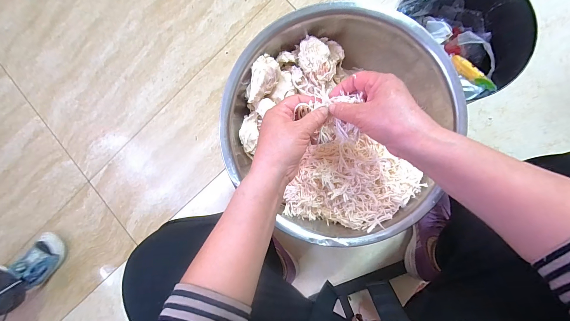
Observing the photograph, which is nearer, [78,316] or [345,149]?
[345,149]

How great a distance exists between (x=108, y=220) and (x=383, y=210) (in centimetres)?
81.1

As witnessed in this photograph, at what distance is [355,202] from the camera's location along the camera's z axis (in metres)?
0.373

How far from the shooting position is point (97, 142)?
0.805 meters

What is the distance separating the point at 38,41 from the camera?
0.844m

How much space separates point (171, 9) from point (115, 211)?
62.8 cm

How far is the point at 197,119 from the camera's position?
74.9cm

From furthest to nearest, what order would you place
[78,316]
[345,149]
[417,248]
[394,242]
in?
[78,316] > [394,242] > [417,248] > [345,149]

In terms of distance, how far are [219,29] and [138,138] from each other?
1.338 ft

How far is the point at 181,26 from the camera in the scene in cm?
75.4

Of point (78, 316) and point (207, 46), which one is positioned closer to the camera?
point (207, 46)

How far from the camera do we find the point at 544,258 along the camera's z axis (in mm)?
223

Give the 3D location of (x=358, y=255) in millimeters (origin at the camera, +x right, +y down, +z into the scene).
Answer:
(193, 247, 672)

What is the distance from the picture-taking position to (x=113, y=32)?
0.789 m

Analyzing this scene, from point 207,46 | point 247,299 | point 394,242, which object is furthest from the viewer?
point 207,46

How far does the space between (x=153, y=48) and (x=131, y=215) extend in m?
0.505

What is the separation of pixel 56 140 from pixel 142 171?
313mm

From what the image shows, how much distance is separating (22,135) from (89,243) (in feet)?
1.374

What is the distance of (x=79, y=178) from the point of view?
813mm

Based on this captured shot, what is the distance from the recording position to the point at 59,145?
82.0cm

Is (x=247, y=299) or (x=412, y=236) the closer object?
(x=247, y=299)

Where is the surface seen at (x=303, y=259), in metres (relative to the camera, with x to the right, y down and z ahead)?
(0.050, 0.266, 0.696)

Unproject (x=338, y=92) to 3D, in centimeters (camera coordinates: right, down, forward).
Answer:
(6.6, -8.3, 31.6)
